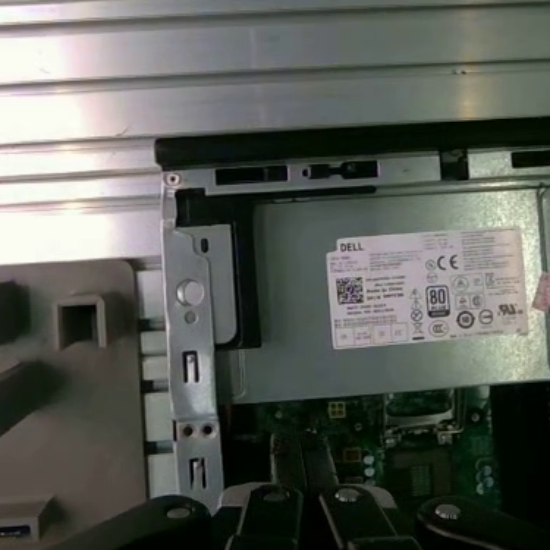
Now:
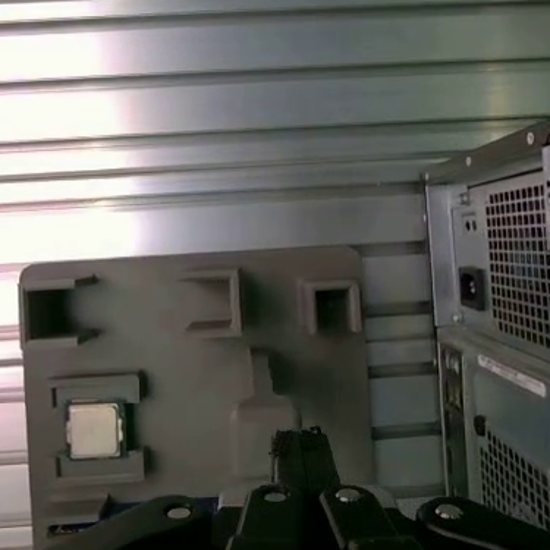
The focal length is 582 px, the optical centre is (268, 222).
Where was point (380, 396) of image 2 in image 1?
[153, 411]
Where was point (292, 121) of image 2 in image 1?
[71, 133]
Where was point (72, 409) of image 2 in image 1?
out of view
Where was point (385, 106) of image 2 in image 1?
[165, 118]
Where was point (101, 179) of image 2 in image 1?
out of view
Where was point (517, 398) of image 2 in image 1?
hidden
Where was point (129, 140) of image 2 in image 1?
out of view
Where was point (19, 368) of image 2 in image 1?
out of view
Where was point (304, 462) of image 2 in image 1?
on the gripper
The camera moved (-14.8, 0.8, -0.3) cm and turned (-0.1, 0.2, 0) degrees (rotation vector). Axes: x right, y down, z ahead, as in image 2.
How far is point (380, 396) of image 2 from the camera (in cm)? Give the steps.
In image 1: (153, 411)
Lens distortion: small
Corrected for the turn = (153, 411) rotated by (0.1, -0.2, 0) degrees = (151, 410)
Parallax in x = 151 − 380 = -229 px
Pixels from centre = 151 − 268 = -117 px
Depth = (focal length × move right − pixels from centre × move ahead) / parallax = (582 × (-14.8) − (-117) × (-0.3)) / (-229) = (-8613.6 − 35.1) / (-229) = -8648.7 / (-229) = 37.8 cm
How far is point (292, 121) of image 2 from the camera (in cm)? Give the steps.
In image 1: (71, 133)
Lens distortion: small
Corrected for the turn = (71, 133) rotated by (0.1, -0.2, 0) degrees = (69, 132)
Parallax in x = 69 − 292 = -223 px
Pixels from centre = 69 − 268 = -199 px
Depth = (focal length × move right − pixels from centre × move ahead) / parallax = (582 × (-14.8) − (-199) × (-0.3)) / (-223) = (-8613.6 − 59.7) / (-223) = -8673.3 / (-223) = 38.9 cm
